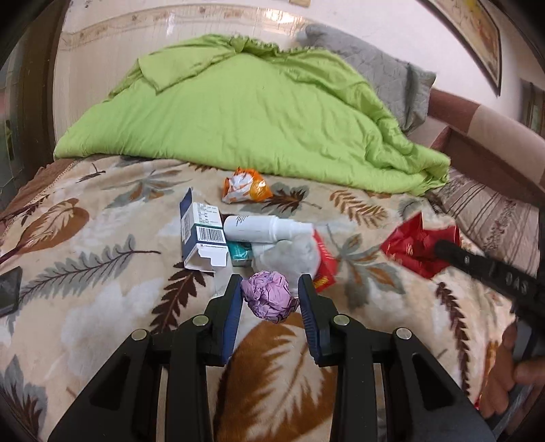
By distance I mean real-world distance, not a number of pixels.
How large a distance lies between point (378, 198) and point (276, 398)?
513 mm

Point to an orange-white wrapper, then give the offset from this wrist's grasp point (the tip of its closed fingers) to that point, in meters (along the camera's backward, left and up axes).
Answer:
[246, 185], offset (-0.196, 0.040, 0.099)

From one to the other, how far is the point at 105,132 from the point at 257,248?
17.98 inches

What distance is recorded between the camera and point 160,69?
1.271ft

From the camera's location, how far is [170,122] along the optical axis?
39.3 cm

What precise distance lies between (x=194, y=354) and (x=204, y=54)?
65.5 centimetres

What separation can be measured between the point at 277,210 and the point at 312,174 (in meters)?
0.178

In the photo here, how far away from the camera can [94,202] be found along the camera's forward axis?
0.839 ft

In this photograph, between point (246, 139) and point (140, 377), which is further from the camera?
point (246, 139)

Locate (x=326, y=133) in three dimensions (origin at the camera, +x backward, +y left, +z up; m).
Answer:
(-0.545, -0.156, 0.267)

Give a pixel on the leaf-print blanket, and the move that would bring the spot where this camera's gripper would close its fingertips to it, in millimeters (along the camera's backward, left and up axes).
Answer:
(102, 299), offset (-19, 169, -38)

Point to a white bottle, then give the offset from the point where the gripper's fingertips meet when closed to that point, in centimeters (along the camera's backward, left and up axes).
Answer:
(259,228), offset (-8.7, 1.3, 3.2)

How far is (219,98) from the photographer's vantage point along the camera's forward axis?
43.5cm

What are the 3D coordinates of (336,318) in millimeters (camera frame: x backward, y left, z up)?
(-79, -27, -38)

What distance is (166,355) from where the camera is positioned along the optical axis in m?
0.060

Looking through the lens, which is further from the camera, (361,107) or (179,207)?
(361,107)

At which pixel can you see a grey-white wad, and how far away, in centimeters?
(290, 253), 18.5 centimeters

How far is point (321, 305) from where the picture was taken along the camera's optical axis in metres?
0.090

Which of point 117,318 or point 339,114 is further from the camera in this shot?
point 339,114

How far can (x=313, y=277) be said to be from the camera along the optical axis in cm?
20.5

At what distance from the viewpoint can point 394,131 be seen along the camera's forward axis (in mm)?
591

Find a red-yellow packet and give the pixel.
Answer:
[324, 269]

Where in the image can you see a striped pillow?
(491, 218)
